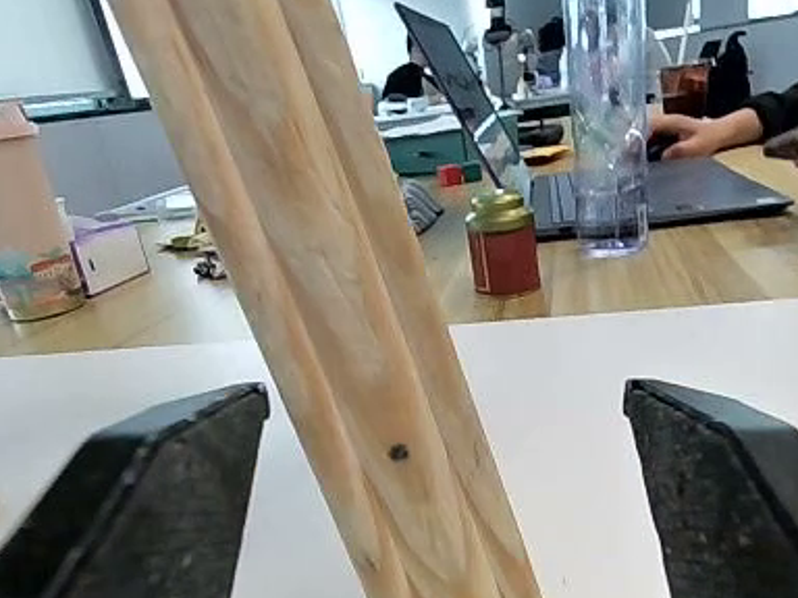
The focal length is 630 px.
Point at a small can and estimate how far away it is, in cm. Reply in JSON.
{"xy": [499, 223], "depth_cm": 46.8}
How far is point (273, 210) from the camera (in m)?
0.113
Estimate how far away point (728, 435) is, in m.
0.071
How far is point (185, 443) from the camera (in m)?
0.075
